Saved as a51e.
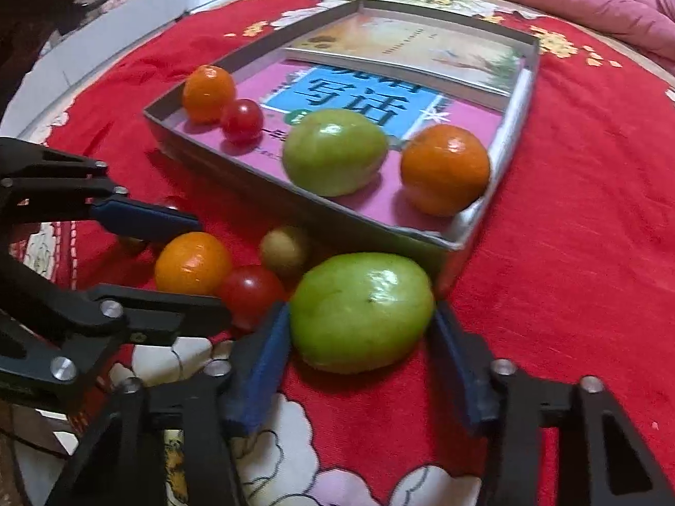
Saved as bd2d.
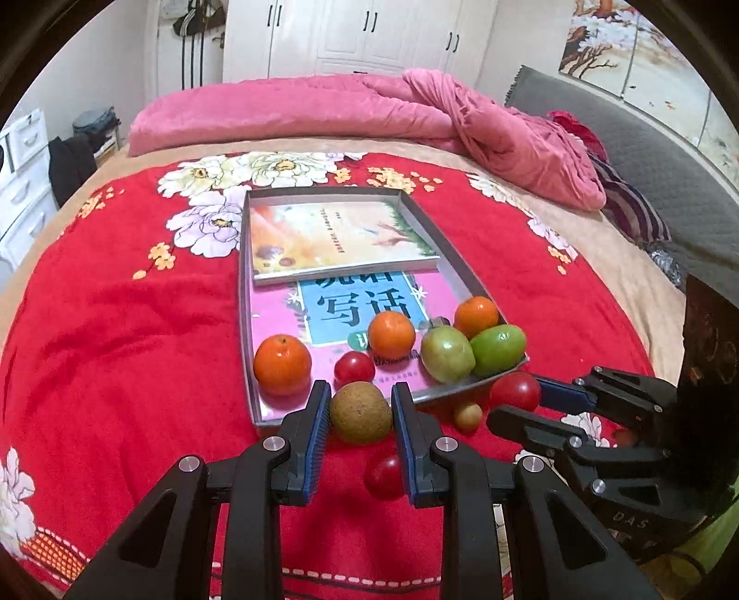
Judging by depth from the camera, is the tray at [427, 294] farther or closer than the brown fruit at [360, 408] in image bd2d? farther
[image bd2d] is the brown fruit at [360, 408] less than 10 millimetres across no
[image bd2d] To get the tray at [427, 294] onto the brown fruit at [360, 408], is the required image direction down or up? down
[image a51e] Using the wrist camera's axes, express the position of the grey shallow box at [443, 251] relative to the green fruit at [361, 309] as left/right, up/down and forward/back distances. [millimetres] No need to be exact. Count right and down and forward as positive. 27, -17, 7
